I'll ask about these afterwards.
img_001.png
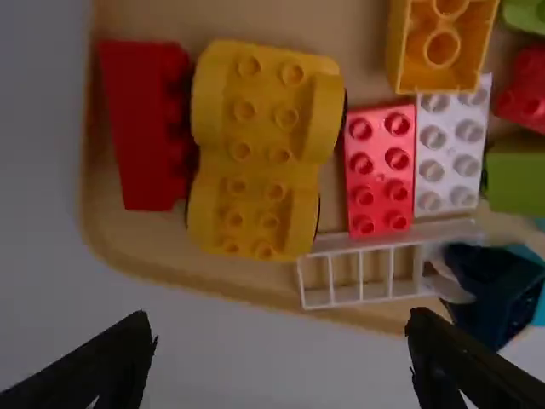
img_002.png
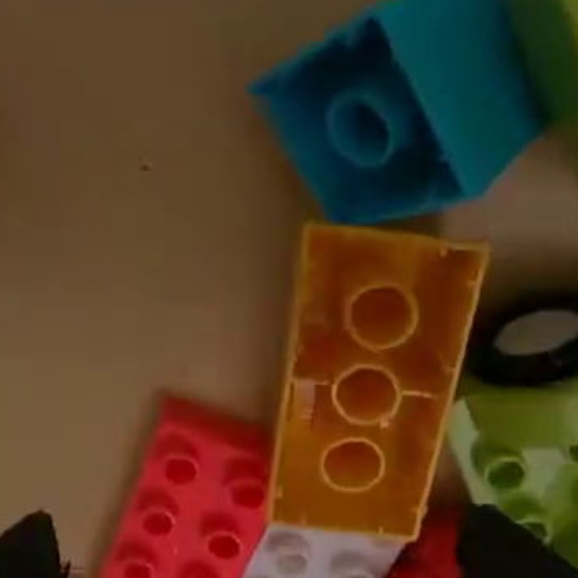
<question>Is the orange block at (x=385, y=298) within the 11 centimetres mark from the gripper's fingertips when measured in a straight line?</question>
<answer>yes</answer>
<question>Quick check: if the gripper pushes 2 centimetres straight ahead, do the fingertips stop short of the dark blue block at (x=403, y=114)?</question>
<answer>yes</answer>
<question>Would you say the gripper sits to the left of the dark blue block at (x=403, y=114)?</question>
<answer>yes</answer>
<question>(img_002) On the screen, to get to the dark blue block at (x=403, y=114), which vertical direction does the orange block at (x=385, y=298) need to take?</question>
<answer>up</answer>
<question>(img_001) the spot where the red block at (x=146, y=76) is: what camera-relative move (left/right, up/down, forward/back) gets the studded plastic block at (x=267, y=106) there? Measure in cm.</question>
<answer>left by 4.3 centimetres, up by 0.8 centimetres and back by 0.9 centimetres</answer>
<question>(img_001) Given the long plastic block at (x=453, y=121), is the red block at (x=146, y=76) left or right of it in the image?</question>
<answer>left</answer>
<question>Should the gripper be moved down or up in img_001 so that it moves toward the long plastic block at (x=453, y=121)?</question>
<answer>up</answer>
